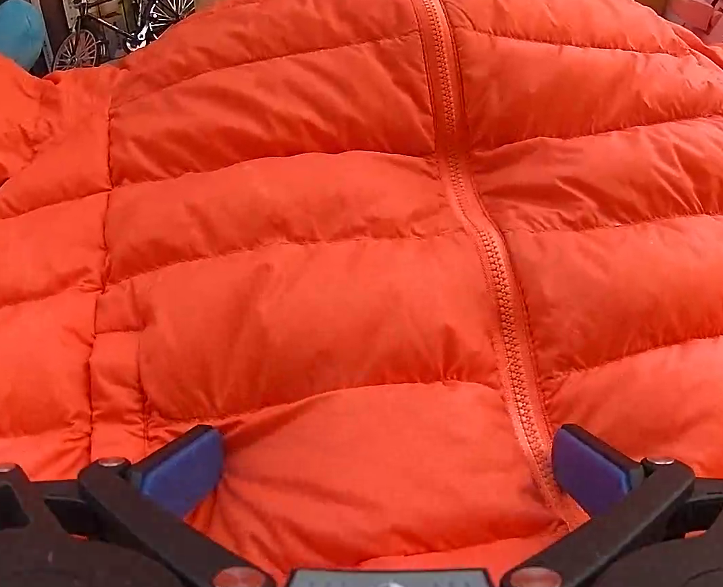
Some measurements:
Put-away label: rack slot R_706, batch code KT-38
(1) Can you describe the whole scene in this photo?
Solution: A puffy, quilted orange garment fills most of the view, with a zipper running down it. A gripper with dark arms and blue pads reaches in from the bottom edge. Behind the garment, a small part of the background shows a bicycle and a rounded blue object.
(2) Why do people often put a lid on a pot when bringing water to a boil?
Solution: A lid traps heat and steam, so the water boils sooner.
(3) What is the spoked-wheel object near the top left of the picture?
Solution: It is a bicycle, or a model of one.
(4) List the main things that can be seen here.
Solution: Quilted jacket, zipper, gripper fingers, bicycle, rounded blue object
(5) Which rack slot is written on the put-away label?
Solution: The rack slot is R_706.
(6) 33cm — is the orange zipper at (485, 251) closer than that to the camera?
Solution: Yes.
